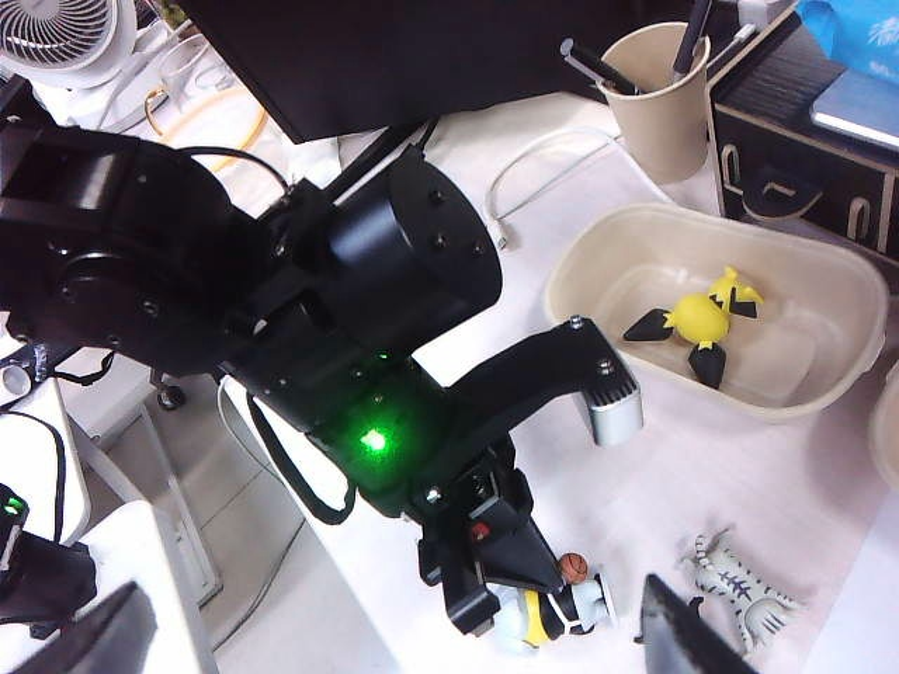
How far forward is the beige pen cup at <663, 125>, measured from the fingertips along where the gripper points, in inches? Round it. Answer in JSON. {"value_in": 15}
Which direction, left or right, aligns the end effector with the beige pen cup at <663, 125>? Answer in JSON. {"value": "right"}
